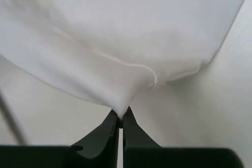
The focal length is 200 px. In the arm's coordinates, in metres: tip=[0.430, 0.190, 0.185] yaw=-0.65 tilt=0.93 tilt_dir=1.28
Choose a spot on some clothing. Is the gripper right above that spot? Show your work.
Clothing: pixel (120, 30)
Going straight down, the gripper lands at: (173, 96)
Gap right in the image ≈ -0.089 m
Gap up in the image ≈ 0.107 m
Image right, in the arm's axes = (cos(yaw), sin(yaw)) = (cos(-0.65), sin(-0.65)) = (0.796, -0.605)
Image up, in the arm's axes = (-sin(yaw), cos(yaw)) = (0.605, 0.796)
Move = gap right × image right + gap up × image up = -0.089 × (0.796, -0.605) + 0.107 × (0.605, 0.796) = (-0.006, 0.139) m
New position = tip + move = (0.430, 0.190) + (-0.006, 0.139) = (0.424, 0.329) m
Distance to move = √((-0.006)² + 0.139²) = 0.139 m
Lined up (within 0.02 m)? 0.139 ≥ 0.02, so no
